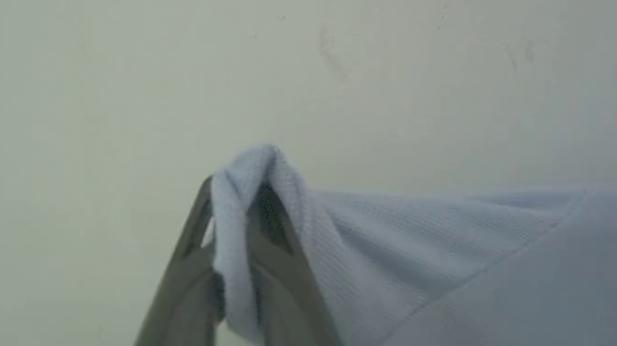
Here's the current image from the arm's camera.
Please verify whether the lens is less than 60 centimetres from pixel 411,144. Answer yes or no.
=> yes
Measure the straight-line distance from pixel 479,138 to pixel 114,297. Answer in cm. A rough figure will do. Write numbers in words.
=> twenty-nine centimetres
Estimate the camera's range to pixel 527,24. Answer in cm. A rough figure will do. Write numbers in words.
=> thirty-three centimetres
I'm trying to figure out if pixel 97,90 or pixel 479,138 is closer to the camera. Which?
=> pixel 97,90
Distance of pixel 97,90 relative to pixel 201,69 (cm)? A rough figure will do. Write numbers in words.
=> seven centimetres
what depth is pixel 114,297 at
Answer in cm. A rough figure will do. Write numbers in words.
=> thirty-four centimetres
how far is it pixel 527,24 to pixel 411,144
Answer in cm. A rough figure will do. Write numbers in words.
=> twelve centimetres
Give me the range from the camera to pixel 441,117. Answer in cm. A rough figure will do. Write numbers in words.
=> thirty-two centimetres
